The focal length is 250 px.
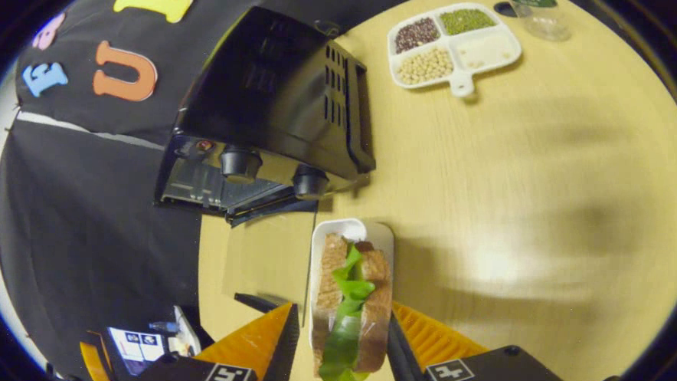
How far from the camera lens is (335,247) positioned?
0.468ft

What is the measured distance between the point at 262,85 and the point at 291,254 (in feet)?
0.821

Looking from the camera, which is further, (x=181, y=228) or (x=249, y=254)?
(x=181, y=228)

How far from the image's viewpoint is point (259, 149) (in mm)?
174

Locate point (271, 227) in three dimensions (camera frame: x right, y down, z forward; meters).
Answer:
(-0.111, 0.069, 0.397)

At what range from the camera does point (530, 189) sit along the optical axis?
0.472 feet

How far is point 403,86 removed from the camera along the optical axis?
0.242 meters

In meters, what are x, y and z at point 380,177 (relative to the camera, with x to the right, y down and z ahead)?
(0.044, -0.016, 0.257)

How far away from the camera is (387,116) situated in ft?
0.881

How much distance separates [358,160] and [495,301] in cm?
19.1

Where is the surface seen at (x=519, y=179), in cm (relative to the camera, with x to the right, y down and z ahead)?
(13.9, -1.2, 15.2)

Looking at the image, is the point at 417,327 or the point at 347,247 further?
the point at 347,247

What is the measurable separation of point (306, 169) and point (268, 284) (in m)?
0.265

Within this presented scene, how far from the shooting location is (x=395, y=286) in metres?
0.208

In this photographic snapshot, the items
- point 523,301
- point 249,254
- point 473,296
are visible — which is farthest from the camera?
point 249,254

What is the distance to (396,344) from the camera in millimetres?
91

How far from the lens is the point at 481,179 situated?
0.580 ft

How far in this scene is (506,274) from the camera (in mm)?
141

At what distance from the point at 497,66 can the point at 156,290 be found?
4.935 feet

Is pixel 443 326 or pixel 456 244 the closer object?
pixel 443 326

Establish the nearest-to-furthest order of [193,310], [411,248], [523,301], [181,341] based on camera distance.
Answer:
[523,301] < [411,248] < [181,341] < [193,310]

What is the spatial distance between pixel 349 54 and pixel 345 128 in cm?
15.7

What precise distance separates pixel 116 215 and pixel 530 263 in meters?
1.440
